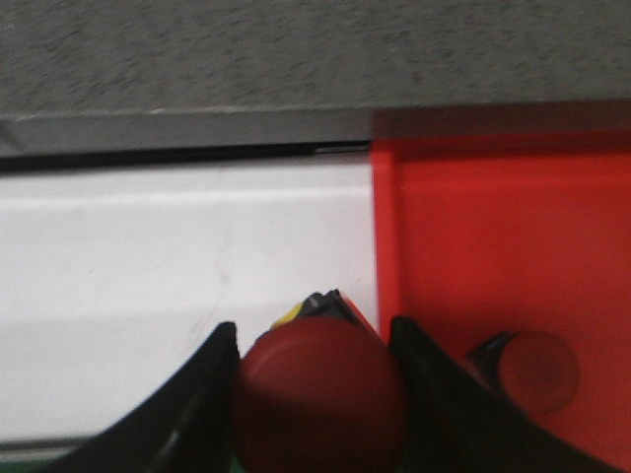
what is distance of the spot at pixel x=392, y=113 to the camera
It's roughly 270 millimeters from the lens.

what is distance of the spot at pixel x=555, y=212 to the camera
It's roughly 336 millimeters from the lens.

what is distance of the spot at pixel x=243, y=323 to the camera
It's roughly 325 millimeters from the lens.

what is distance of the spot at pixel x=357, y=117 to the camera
It's roughly 273 millimeters from the lens.

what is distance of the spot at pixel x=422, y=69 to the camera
It's roughly 269 millimeters from the lens.

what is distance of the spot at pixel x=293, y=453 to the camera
It's roughly 87 millimeters from the lens.

